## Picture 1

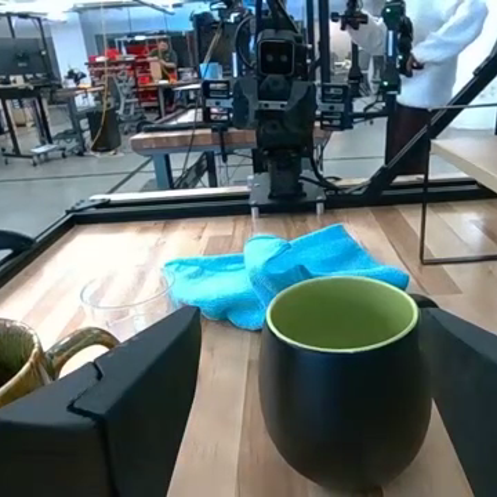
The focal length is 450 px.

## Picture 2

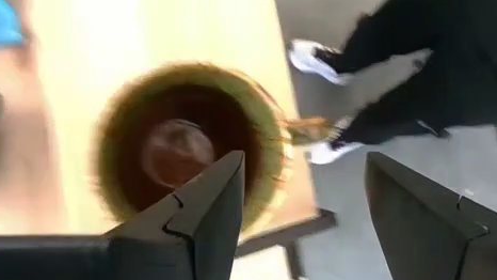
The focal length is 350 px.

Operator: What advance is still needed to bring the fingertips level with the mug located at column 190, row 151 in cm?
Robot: About 14.8 cm along the axis.
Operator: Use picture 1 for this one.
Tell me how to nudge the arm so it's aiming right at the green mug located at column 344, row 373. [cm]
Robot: 2.1 cm to the right and 7.4 cm down, roughly.
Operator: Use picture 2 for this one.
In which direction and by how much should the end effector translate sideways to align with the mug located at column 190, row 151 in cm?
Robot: Close to 8.1 cm to the left.
